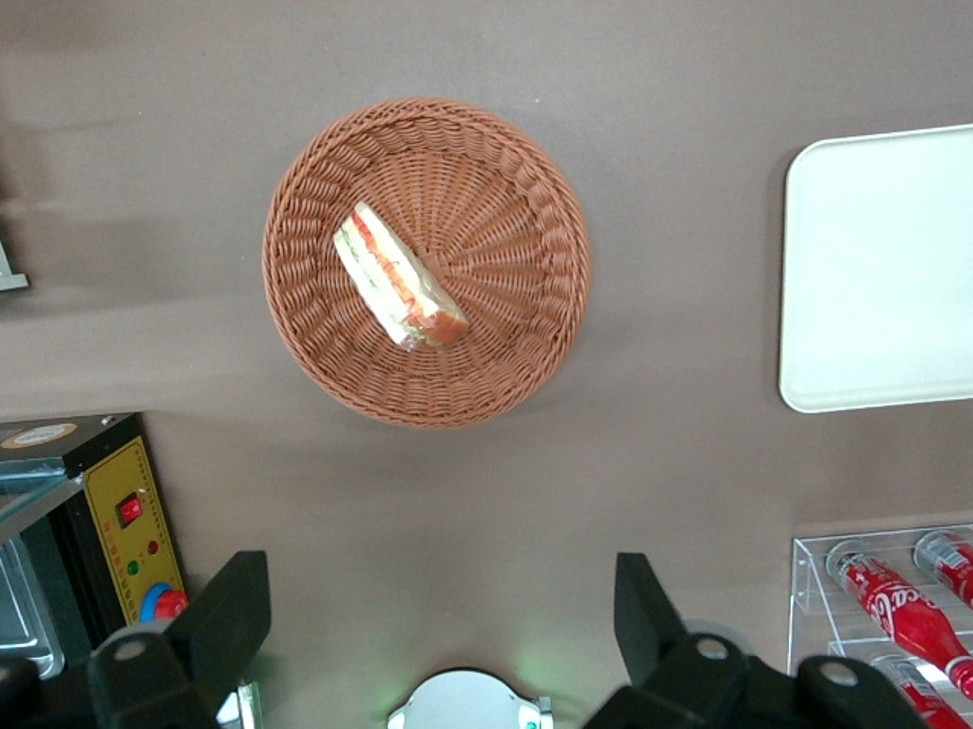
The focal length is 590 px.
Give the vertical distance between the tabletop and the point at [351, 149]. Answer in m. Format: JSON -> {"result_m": 0.033}
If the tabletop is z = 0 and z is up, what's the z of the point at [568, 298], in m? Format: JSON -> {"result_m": 0.044}
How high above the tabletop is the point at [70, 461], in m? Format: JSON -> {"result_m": 0.115}
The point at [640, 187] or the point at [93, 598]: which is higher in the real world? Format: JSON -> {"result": "point at [93, 598]"}
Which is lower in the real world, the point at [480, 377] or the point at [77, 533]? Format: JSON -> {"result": "point at [480, 377]"}
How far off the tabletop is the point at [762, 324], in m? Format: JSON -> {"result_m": 0.000}
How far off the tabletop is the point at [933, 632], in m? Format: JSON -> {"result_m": 0.144}
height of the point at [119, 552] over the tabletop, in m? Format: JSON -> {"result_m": 0.094}
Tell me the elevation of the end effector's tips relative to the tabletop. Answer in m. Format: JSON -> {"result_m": 0.441}
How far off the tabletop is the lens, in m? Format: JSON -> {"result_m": 0.583}
